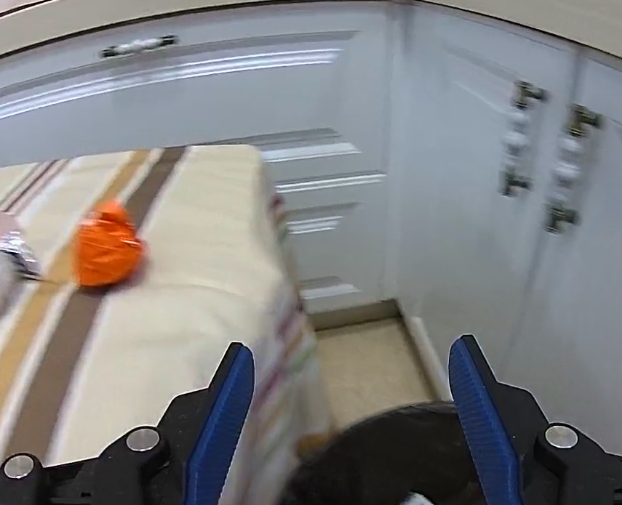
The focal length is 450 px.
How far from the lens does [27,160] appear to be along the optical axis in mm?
649

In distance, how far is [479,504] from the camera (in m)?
0.357

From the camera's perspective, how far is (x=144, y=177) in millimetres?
373

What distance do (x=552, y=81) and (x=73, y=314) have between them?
0.413 m

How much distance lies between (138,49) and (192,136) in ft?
0.557

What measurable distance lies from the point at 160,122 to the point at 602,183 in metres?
0.616

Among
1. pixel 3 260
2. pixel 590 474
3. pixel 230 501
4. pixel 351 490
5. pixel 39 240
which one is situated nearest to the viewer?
pixel 590 474

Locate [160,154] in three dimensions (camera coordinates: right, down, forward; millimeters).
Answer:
(-150, -95, 417)

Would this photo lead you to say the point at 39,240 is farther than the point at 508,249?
No

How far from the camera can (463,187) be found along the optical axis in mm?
561

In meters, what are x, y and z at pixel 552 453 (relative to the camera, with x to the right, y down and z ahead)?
(0.043, 0.037, 0.067)

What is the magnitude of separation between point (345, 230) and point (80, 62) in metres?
0.566

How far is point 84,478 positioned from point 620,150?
36.8cm

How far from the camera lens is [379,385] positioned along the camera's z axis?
0.888m

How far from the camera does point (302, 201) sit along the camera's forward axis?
31.70 inches

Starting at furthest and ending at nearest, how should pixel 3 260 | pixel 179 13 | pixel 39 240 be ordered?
pixel 179 13 > pixel 39 240 > pixel 3 260

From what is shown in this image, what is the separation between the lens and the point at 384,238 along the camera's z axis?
0.886m

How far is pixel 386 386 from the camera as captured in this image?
34.73 inches

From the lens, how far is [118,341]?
211 millimetres

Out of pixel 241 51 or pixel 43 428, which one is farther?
pixel 241 51

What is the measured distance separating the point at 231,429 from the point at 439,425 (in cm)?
30.9

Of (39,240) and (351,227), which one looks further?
(351,227)

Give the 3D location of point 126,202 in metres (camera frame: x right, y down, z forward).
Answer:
(-0.149, -0.039, 0.336)
